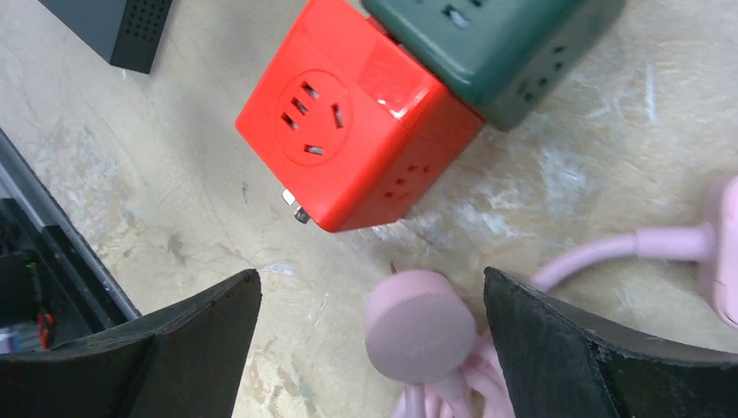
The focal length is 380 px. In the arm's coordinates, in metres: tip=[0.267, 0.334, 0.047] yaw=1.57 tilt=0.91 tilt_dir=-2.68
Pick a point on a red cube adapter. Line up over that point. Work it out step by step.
Red cube adapter: pixel (348, 122)
Spot straight below the gripper: (405, 268)
Gap right in the picture ≈ 0.008 m, after correcting for the viewing angle (in raw pixels, the point is left of the landing spot)
Gap up in the picture ≈ 0.055 m
Picture right, in the arm's axes = (cos(yaw), sin(yaw)) = (cos(1.57), sin(1.57)) = (0.001, 1.000)
Picture up, in the arm's axes = (-sin(yaw), cos(yaw)) = (-1.000, 0.001)
Move = gap right × picture right + gap up × picture up = 0.008 × (0.001, 1.000) + 0.055 × (-1.000, 0.001) = (-0.055, 0.008) m
Goal = tip + move = (0.267, 0.334) + (-0.055, 0.008) = (0.212, 0.342) m
Distance to move = √((-0.055)² + 0.008²) = 0.056 m
Lined up before moving (within 0.02 m)? 0.056 ≥ 0.02, so no
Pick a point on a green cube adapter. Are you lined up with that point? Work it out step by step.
Green cube adapter: pixel (496, 43)
Spot straight below the gripper: (405, 268)
Gap right in the picture ≈ 0.052 m
Gap up in the picture ≈ 0.072 m
Picture right, in the arm's axes = (cos(yaw), sin(yaw)) = (cos(1.57), sin(1.57)) = (0.001, 1.000)
Picture up, in the arm's axes = (-sin(yaw), cos(yaw)) = (-1.000, 0.001)
Move = gap right × picture right + gap up × picture up = 0.052 × (0.001, 1.000) + 0.072 × (-1.000, 0.001) = (-0.072, 0.052) m
Goal = tip + move = (0.267, 0.334) + (-0.072, 0.052) = (0.195, 0.386) m
Distance to move = √((-0.072)² + 0.052²) = 0.089 m
Lined up (within 0.02 m)? 0.089 ≥ 0.02, so no
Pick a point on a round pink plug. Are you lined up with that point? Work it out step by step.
Round pink plug: pixel (419, 326)
Spot straight below the gripper: (405, 268)
Gap right in the picture ≈ 0.020 m
Gap up in the picture ≈ -0.015 m
Picture right, in the arm's axes = (cos(yaw), sin(yaw)) = (cos(1.57), sin(1.57)) = (0.001, 1.000)
Picture up, in the arm's axes = (-sin(yaw), cos(yaw)) = (-1.000, 0.001)
Move = gap right × picture right + gap up × picture up = 0.020 × (0.001, 1.000) + (-0.015) × (-1.000, 0.001) = (0.015, 0.020) m
Goal = tip + move = (0.267, 0.334) + (0.015, 0.020) = (0.282, 0.354) m
Distance to move = √(0.015² + 0.020²) = 0.025 m
Lined up (within 0.02 m)? 0.025 ≥ 0.02, so no
